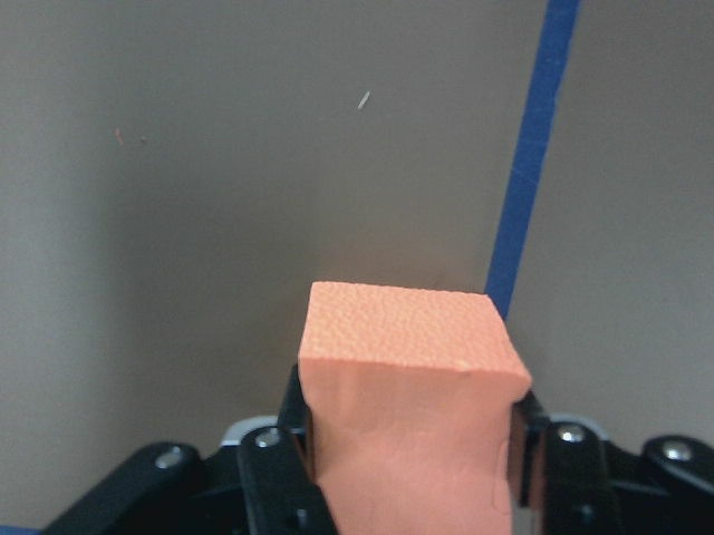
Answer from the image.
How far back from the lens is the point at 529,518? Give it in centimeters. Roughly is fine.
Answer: 20
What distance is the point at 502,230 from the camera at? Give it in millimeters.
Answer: 174
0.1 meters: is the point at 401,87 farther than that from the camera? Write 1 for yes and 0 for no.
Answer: 1
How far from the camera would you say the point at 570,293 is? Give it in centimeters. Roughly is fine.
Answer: 18
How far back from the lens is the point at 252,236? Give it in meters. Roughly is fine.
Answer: 0.17
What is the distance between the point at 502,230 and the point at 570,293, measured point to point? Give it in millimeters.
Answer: 34
